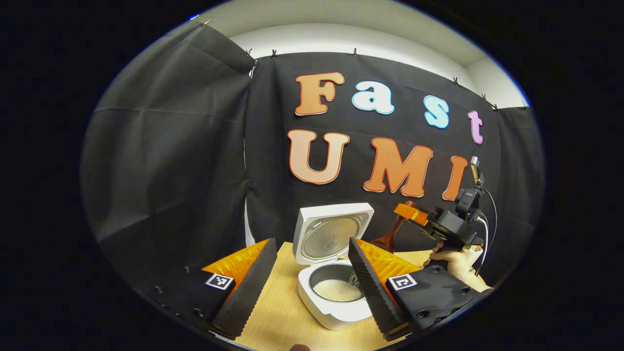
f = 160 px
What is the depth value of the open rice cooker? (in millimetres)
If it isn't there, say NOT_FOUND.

About 418mm.

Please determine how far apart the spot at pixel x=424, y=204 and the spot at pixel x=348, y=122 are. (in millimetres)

About 690mm.

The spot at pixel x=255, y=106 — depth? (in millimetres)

About 860mm.

